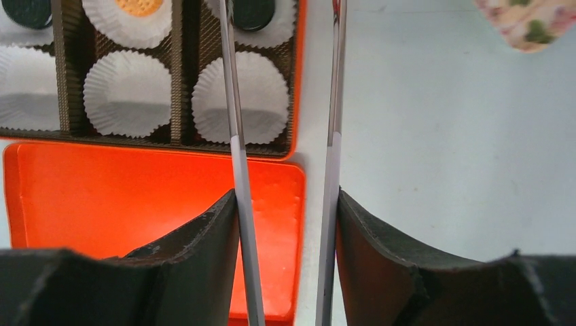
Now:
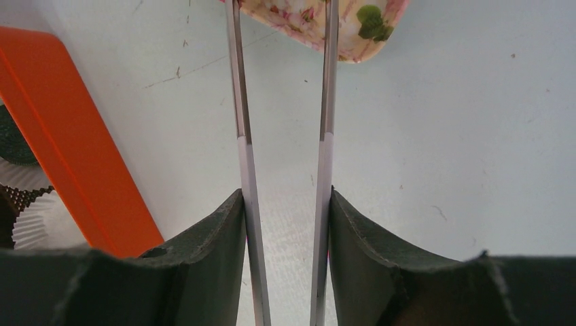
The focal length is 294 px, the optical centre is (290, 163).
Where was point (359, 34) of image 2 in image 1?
[526, 37]
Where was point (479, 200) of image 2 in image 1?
[549, 192]
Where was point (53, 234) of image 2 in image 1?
[216, 92]
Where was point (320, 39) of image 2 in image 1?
[496, 29]
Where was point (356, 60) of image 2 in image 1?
[521, 50]
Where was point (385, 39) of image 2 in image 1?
[549, 43]
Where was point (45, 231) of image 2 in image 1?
[213, 86]
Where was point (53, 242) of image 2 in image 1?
[211, 98]
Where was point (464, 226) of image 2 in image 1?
[530, 209]
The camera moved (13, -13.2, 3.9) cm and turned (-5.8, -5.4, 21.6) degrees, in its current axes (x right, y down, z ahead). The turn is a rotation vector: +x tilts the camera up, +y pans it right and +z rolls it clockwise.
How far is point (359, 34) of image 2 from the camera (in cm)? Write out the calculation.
In image 1: (526, 37)
Lens distortion: small
Without the rotation = (526, 37) rotated by (5.8, 5.4, -21.6) degrees = (513, -109)
Parallax in x = 513 - 359 = 154 px
Pixels from centre = 513 - 290 = 223 px
Depth = (focal length * move right - pixels from centre * move ahead) / parallax = (294 * 13 - 223 * 3.9) / 154 = (3822 - 869.7) / 154 = 2952.3 / 154 = 19.2 cm
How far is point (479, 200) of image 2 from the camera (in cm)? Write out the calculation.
In image 1: (549, 192)
Lens distortion: small
Without the rotation = (549, 192) rotated by (5.8, 5.4, -21.6) degrees = (592, 51)
Parallax in y = 51 - 200 = -149 px
Pixels from centre = 51 - 163 = -112 px
Depth = (focal length * move down - pixels from centre * move ahead) / parallax = (294 * (-13.2) - (-112) * 3.9) / (-149) = (-3880.8 - (-436.8)) / (-149) = -3444 / (-149) = 23.1 cm
